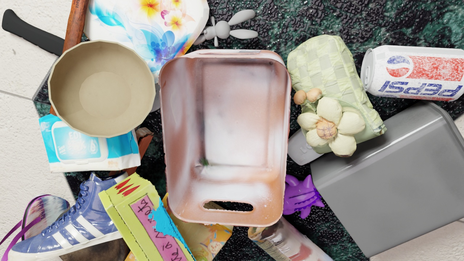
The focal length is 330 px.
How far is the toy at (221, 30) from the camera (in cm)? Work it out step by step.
Opposite edges: (193, 44), (256, 31)
True size: about 10.6 cm
Size in the image = sqrt((256 - 193)^2 + (44 - 31)^2) = 64 px
Depth = focal length * true size / size in the image = 330 * 10.6 / 64 = 54.7 cm
